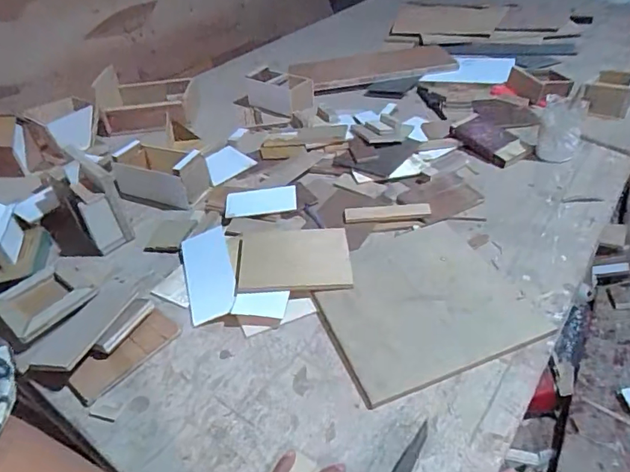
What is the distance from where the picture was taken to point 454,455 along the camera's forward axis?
48.9 centimetres

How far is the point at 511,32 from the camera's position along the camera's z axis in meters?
1.394

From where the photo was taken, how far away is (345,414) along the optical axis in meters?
0.532

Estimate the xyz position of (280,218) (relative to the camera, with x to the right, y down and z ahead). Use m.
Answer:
(-0.058, -0.030, 0.797)

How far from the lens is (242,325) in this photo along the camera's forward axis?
2.073 feet

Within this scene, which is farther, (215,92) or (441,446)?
(215,92)

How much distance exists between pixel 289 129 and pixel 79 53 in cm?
88.9

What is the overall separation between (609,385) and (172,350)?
40.73 inches

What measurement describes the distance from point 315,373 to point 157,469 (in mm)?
192

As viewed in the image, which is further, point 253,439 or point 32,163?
point 32,163

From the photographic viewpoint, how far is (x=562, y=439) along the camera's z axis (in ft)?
3.604

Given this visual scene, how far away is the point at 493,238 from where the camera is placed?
2.398 ft

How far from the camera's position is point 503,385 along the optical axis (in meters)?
0.544

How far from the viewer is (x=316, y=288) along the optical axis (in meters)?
0.655

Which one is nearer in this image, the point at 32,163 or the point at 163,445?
the point at 163,445

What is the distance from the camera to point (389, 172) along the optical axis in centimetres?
86.1

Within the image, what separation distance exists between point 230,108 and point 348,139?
1.179ft

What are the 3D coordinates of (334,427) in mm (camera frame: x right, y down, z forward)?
(21, 201, 523)

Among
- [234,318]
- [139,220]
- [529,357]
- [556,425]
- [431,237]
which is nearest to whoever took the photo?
[529,357]

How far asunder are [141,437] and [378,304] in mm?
317

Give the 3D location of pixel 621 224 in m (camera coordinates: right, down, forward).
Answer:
(1.007, -0.041, 1.603)

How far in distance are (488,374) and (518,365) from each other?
37 mm

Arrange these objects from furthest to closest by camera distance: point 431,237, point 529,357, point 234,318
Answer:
point 431,237
point 234,318
point 529,357
